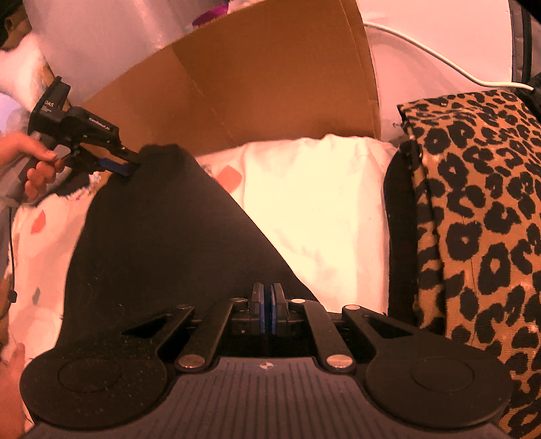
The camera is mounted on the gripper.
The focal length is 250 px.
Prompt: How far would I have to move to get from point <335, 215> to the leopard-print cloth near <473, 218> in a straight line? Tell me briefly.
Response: 134 millimetres or so.

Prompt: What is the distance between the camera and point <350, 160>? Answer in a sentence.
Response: That's 263 millimetres.

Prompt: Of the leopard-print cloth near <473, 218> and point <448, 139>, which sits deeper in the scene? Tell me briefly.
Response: Looks like point <448, 139>.

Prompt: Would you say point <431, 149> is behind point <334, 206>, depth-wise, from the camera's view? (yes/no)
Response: No

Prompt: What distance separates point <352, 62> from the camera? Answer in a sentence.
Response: That's 226 millimetres.

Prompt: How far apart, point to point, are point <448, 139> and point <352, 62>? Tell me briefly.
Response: Around 153 millimetres, point to point.

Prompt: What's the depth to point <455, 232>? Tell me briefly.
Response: About 111 millimetres.

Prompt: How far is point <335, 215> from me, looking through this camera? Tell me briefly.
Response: About 231 millimetres from the camera.

